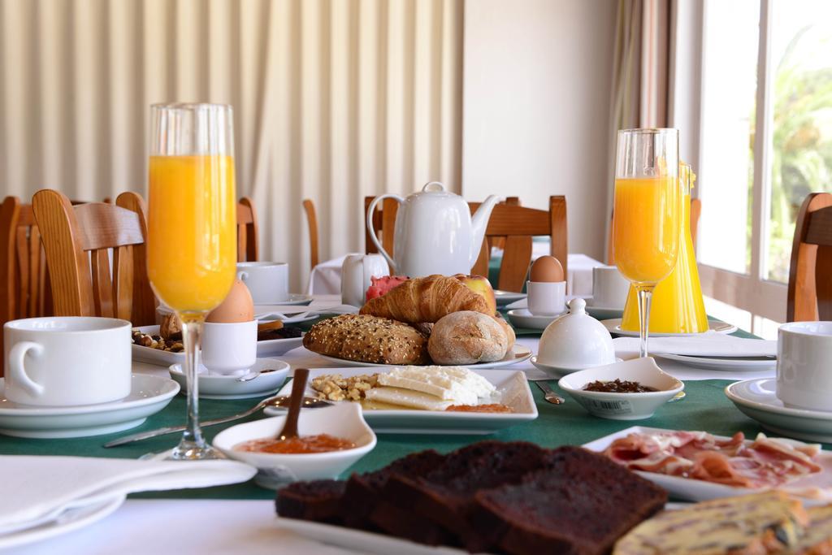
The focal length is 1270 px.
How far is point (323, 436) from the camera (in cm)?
75.4
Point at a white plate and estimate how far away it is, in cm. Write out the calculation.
Position in the image: (444, 418)
Endpoints: (266, 409), (535, 409)
Span in the image = 535 − 266 = 269 px
True span ≈ 17.4 cm
Depth = focal length × true span ÷ span in the image = 1270 × 17.4 ÷ 269 = 82.1 cm
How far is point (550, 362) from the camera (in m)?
1.006
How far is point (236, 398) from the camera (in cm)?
94.7
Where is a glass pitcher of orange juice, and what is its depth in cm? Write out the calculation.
Position in the image: (677, 285)
Endpoints: (666, 332), (690, 166)
Span in the image = √((690 − 666)² + (332 − 166)²) = 168 px
True span ≈ 16.6 cm
Depth = focal length × true span ÷ span in the image = 1270 × 16.6 ÷ 168 = 125.5 cm
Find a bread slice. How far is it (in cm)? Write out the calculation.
Position in the image: (461, 484)
Endpoints: (377, 522), (548, 449)
Span in the image = √((548 − 377)² + (522 − 449)²) = 186 px
True span ≈ 9.2 cm
Depth = focal length × true span ÷ span in the image = 1270 × 9.2 ÷ 186 = 62.8 cm
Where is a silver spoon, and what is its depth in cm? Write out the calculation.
Position in the image: (229, 418)
Endpoints: (104, 444), (331, 402)
Span in the image = √((331 − 104)² + (444 − 402)²) = 231 px
True span ≈ 15.3 cm
Depth = focal length × true span ÷ span in the image = 1270 × 15.3 ÷ 231 = 84.1 cm
